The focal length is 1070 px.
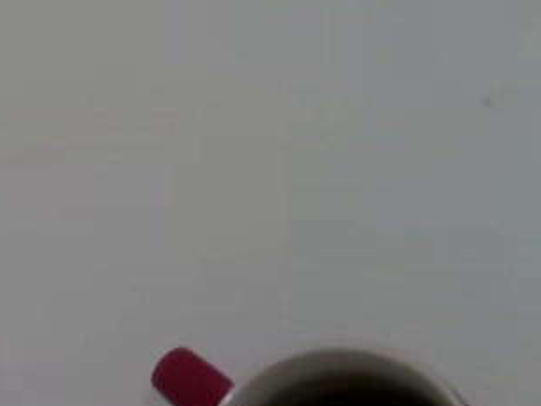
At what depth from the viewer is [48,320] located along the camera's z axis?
1.442ft

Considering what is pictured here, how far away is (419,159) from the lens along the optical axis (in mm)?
437

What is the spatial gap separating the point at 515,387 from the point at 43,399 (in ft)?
0.588

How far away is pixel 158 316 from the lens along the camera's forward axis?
1.407 ft

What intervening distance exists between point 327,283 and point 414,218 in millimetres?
42

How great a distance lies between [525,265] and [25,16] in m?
0.266

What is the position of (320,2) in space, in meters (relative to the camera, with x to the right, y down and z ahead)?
(0.022, -0.090, 0.484)

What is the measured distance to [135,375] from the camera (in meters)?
0.419

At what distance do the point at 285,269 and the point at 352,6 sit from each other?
12.8 cm

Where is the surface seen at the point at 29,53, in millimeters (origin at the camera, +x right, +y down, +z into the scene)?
(-115, -72, 508)

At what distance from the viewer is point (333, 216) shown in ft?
1.422

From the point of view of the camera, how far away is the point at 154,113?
0.476m

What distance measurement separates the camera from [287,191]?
17.44 inches

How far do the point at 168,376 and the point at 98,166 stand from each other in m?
0.146

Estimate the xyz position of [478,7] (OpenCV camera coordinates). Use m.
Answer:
(0.087, -0.082, 0.465)

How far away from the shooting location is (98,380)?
0.422 m

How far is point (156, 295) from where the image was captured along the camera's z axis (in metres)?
0.434

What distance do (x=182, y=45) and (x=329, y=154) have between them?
94 millimetres
